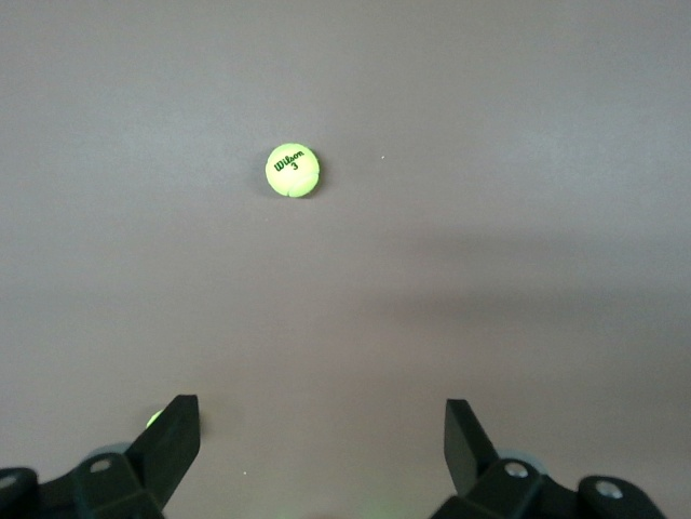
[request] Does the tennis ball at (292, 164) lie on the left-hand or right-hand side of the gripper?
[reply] Left.
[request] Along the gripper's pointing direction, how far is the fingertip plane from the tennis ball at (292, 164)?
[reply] 37.0 cm in the pointing direction.
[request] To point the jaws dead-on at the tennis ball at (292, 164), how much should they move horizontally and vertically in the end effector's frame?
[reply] Move 6.1 cm left and 15.3 cm up.
